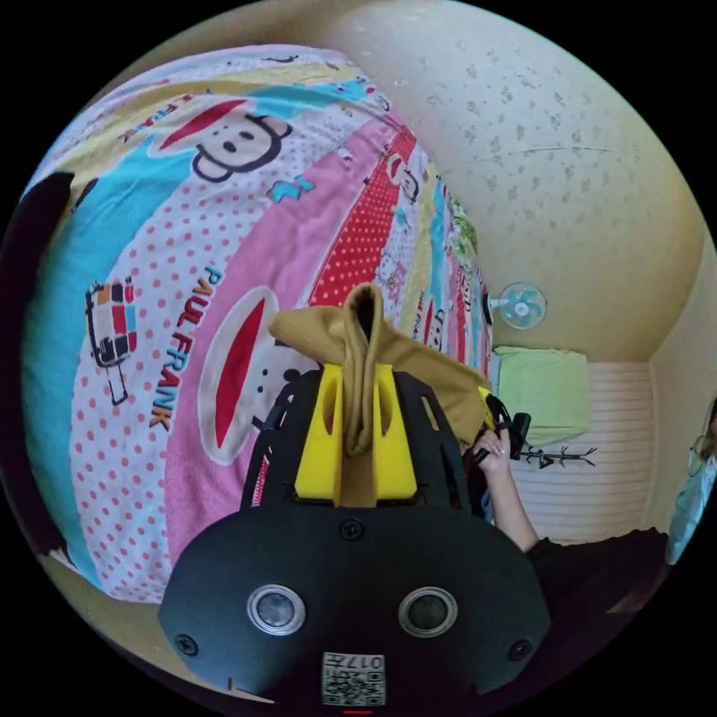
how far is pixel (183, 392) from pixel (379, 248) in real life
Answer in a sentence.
As the crow flies, pixel (379, 248) to pixel (183, 392) is 40 centimeters.
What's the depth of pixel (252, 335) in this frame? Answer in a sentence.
Looking through the camera, pixel (252, 335) is about 22 centimeters away.
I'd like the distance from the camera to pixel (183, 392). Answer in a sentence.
Seen from the camera, pixel (183, 392) lies at a depth of 16 centimeters.
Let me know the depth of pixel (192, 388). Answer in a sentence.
In this image, the depth of pixel (192, 388) is roughly 17 centimeters.
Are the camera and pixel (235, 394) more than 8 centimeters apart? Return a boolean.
True
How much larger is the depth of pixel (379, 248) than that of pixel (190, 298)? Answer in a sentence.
Compared with pixel (190, 298), pixel (379, 248) is farther from the lens by 22 centimeters.
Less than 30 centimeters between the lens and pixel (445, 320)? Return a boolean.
False
